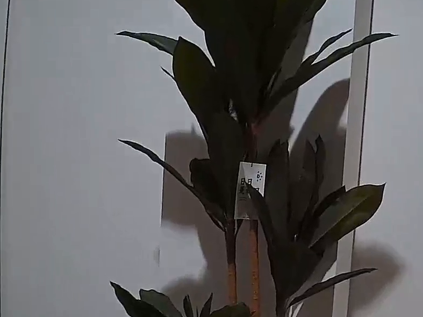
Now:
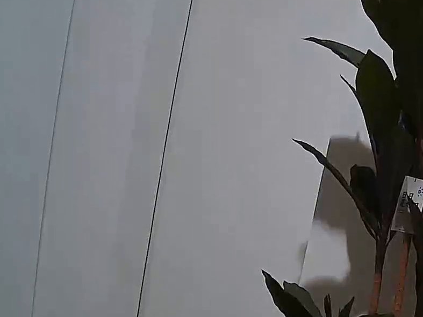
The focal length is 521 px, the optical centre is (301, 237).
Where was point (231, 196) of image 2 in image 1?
[77, 209]
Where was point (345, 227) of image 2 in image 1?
[194, 224]
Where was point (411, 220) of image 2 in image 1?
[254, 206]
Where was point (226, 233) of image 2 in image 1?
[78, 250]
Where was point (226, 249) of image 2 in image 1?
[80, 266]
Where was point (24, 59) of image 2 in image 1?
out of view
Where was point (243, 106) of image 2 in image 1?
[76, 112]
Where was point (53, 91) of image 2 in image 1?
out of view
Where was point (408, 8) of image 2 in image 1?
out of view
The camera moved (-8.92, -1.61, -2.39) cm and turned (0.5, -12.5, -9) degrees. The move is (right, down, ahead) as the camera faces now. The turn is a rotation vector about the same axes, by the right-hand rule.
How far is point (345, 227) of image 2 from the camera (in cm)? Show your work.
Same point in image 1: (194, 224)
Lens distortion: small
Without the rotation = (194, 224) rotated by (-0.5, 12.5, 9) degrees = (312, 221)
Disparity in x = 312 - 345 = -33 px
Pixels from centre = 312 - 301 = 11 px
Depth = (focal length * move right - pixels from centre * move ahead) / disparity = (521 * (-8.92) - 11 * (-2.39)) / (-33) = (-4647.32 - (-26.29)) / (-33) = -4621.03 / (-33) = 140.0 cm
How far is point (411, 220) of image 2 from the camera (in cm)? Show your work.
Same point in image 1: (254, 206)
Lens distortion: small
Without the rotation = (254, 206) rotated by (-0.5, 12.5, 9) degrees = (373, 212)
Disparity in x = 373 - 411 = -38 px
Pixels from centre = 373 - 301 = 72 px
Depth = (focal length * move right - pixels from centre * move ahead) / disparity = (521 * (-8.92) - 72 * (-2.39)) / (-38) = (-4647.32 - (-172.08)) / (-38) = -4475.24 / (-38) = 117.8 cm
